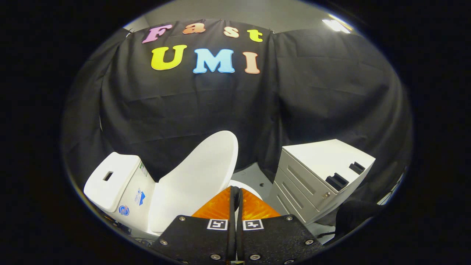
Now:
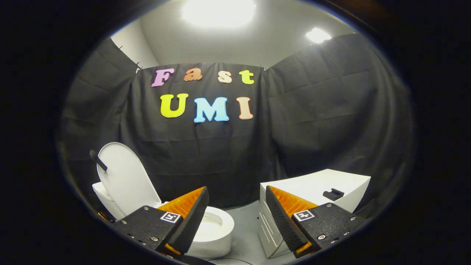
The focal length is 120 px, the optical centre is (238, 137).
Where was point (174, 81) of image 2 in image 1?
[171, 34]
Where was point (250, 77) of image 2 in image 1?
[258, 36]
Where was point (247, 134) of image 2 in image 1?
[253, 89]
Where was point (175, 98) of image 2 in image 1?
[170, 50]
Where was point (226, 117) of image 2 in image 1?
[232, 69]
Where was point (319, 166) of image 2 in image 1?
[325, 134]
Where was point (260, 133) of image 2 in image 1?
[265, 91]
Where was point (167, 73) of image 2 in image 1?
[163, 29]
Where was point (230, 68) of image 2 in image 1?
[237, 25]
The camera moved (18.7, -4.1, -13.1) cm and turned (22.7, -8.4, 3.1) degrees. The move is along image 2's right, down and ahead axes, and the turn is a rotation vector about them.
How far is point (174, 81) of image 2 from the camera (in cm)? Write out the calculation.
In image 1: (171, 34)
Lens distortion: too large to triangulate
Estimated depth ≈ 120.2 cm
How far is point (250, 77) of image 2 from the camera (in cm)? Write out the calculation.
In image 1: (258, 36)
Lens distortion: too large to triangulate
Estimated depth ≈ 149.6 cm
